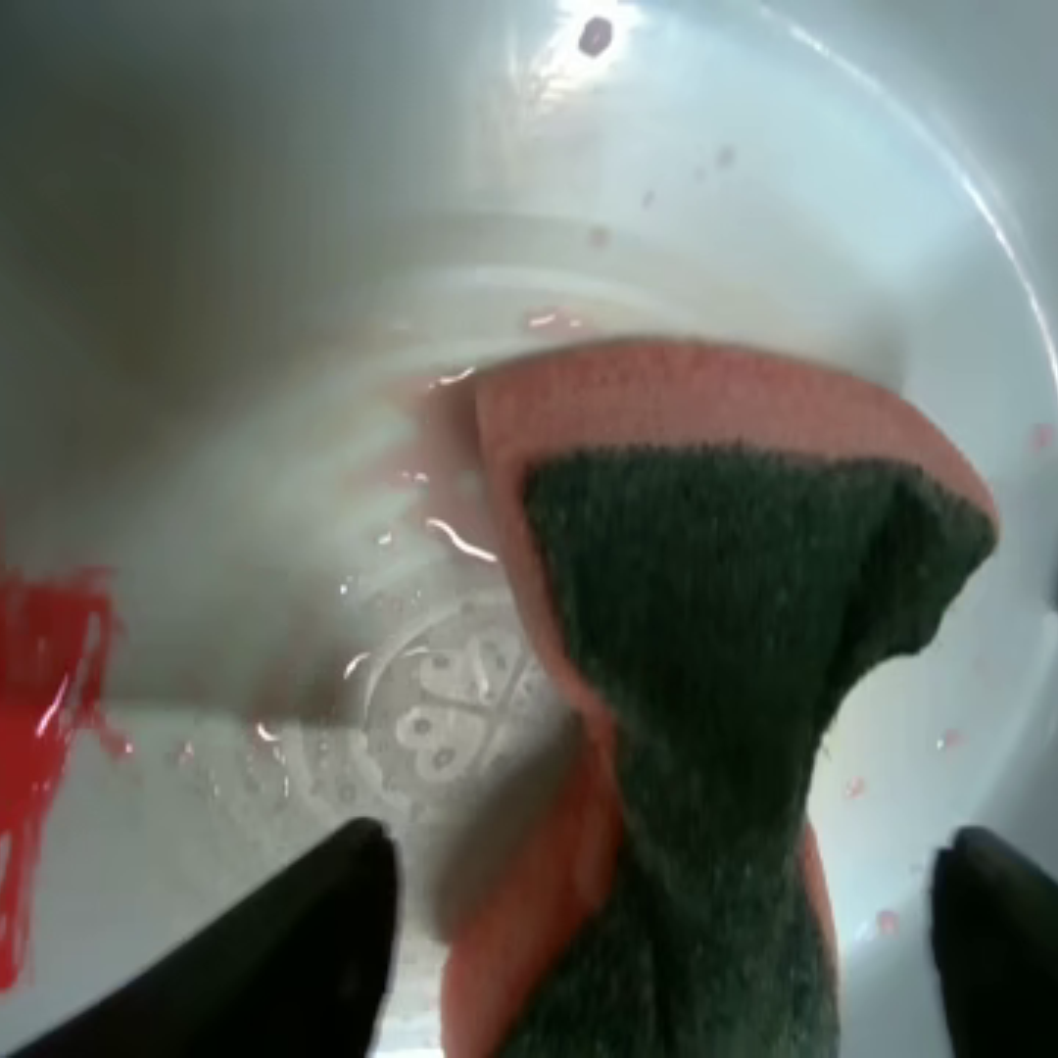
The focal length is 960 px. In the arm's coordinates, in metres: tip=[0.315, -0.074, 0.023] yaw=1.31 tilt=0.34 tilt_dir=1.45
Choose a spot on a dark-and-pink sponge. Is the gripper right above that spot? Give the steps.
Dark-and-pink sponge: at (724, 648)
Going straight down, the gripper lands at: (658, 869)
Gap right in the picture ≈ 0.004 m
Gap up in the picture ≈ 0.026 m
Picture right, in the arm's axes = (cos(yaw), sin(yaw)) = (cos(1.31), sin(1.31)) = (0.258, 0.966)
Picture up, in the arm's axes = (-sin(yaw), cos(yaw)) = (-0.966, 0.258)
Move = gap right * picture right + gap up * picture up = 0.004 * (0.258, 0.966) + 0.026 * (-0.966, 0.258) = (-0.024, 0.011) m
Goal = tip + move = (0.315, -0.074) + (-0.024, 0.011) = (0.291, -0.063) m
Length of the move = sqrt((-0.024)^2 + 0.011^2) = 0.026 m
Lined up (within 0.02 m)? 0.026 >= 0.02, so no
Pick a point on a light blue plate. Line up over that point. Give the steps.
Light blue plate: at (166, 351)
Going straight down, the gripper lands at: (658, 869)
Gap right in the picture ≈ -0.039 m
Gap up in the picture ≈ 0.049 m
Picture right, in the arm's axes = (cos(yaw), sin(yaw)) = (cos(1.31), sin(1.31)) = (0.258, 0.966)
Picture up, in the arm's axes = (-sin(yaw), cos(yaw)) = (-0.966, 0.258)
Move = gap right * picture right + gap up * picture up = -0.039 * (0.258, 0.966) + 0.049 * (-0.966, 0.258) = (-0.057, -0.025) m
Goal = tip + move = (0.315, -0.074) + (-0.057, -0.025) = (0.258, -0.099) m
Length of the move = sqrt((-0.057)^2 + (-0.025)^2) = 0.062 m
Lined up before the move (within 0.02 m)? 0.062 >= 0.02, so no
